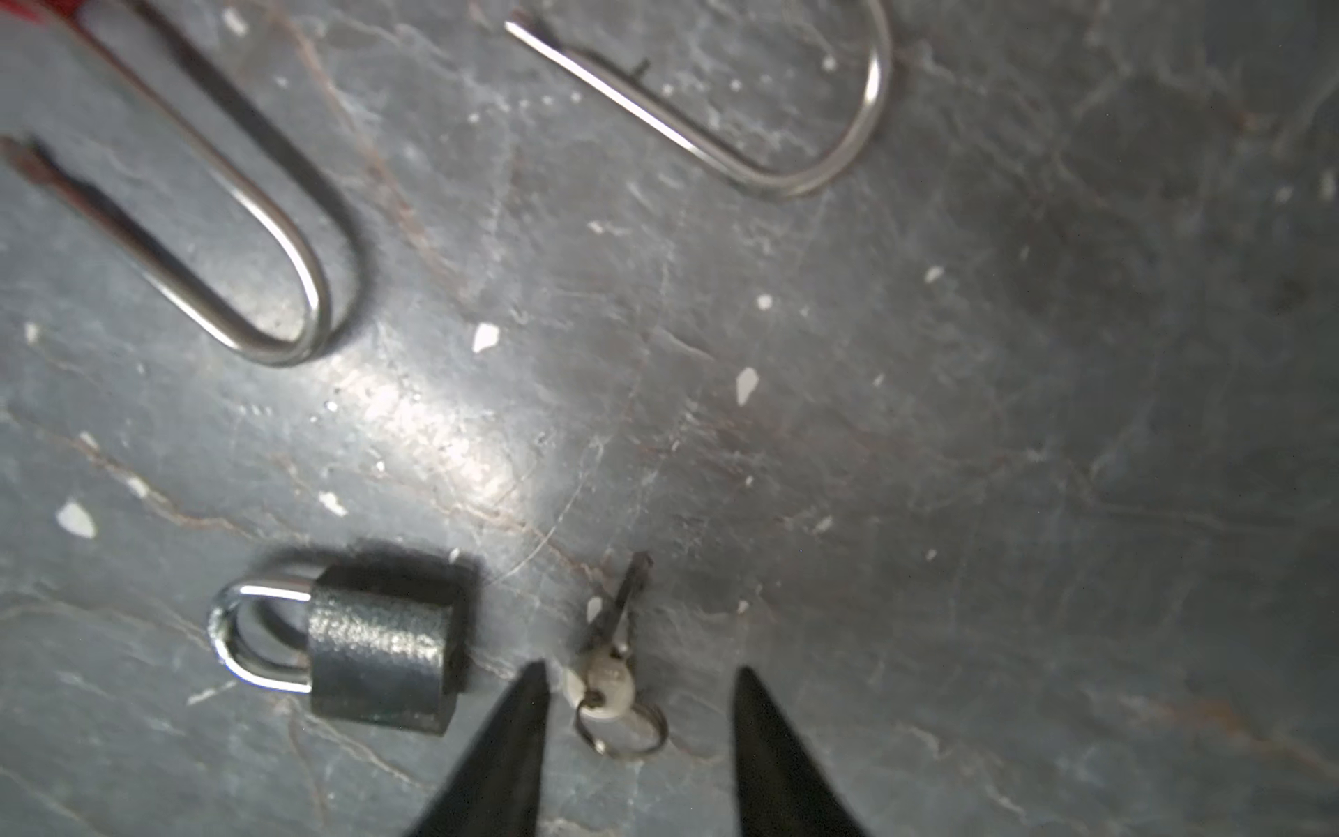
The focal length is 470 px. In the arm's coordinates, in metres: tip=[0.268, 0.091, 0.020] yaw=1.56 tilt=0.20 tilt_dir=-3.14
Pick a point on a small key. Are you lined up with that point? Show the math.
Small key: at (614, 637)
Where the gripper would land: (635, 641)
Gap right in the image ≈ -0.005 m
Gap up in the image ≈ 0.001 m
Image right, in the arm's axes = (cos(yaw), sin(yaw)) = (cos(1.56), sin(1.56)) = (0.011, 1.000)
Image up, in the arm's axes = (-sin(yaw), cos(yaw)) = (-1.000, 0.011)
Move = gap right × image right + gap up × image up = -0.005 × (0.011, 1.000) + 0.001 × (-1.000, 0.011) = (-0.001, -0.005) m
Goal = tip + move = (0.268, 0.091) + (-0.001, -0.005) = (0.267, 0.086) m
Length of the move = √((-0.001)² + (-0.005)²) = 0.005 m
Lined up (within 0.02 m)? 0.005 < 0.02, so yes
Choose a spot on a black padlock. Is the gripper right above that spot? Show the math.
Black padlock: at (381, 646)
Where the gripper would land: (635, 641)
Gap right in the image ≈ -0.051 m
Gap up in the image ≈ 0.006 m
Image right, in the arm's axes = (cos(yaw), sin(yaw)) = (cos(1.56), sin(1.56)) = (0.011, 1.000)
Image up, in the arm's axes = (-sin(yaw), cos(yaw)) = (-1.000, 0.011)
Move = gap right × image right + gap up × image up = -0.051 × (0.011, 1.000) + 0.006 × (-1.000, 0.011) = (-0.007, -0.051) m
Goal = tip + move = (0.268, 0.091) + (-0.007, -0.051) = (0.261, 0.040) m
Length of the move = √((-0.007)² + (-0.051)²) = 0.051 m
Lined up (within 0.02 m)? 0.051 ≥ 0.02, so no
